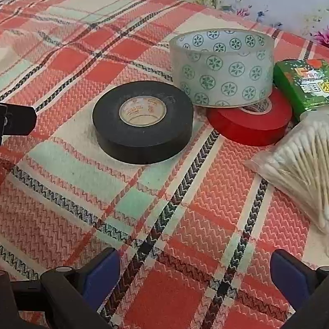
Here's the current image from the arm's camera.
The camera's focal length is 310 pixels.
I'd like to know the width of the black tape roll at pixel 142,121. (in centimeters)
Roughly 7.1 cm.
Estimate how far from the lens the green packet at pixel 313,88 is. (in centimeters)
About 24.3 cm from the camera.
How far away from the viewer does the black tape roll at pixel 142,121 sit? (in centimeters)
Approximately 21.4 cm.
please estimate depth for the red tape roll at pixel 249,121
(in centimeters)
Approximately 22.8 cm.
